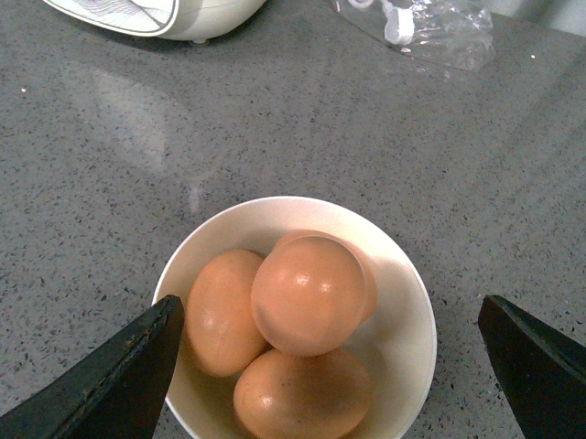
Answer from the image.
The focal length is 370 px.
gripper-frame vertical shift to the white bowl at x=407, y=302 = Down: 43 mm.
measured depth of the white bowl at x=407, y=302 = 164 mm.
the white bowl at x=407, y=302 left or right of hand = Right.
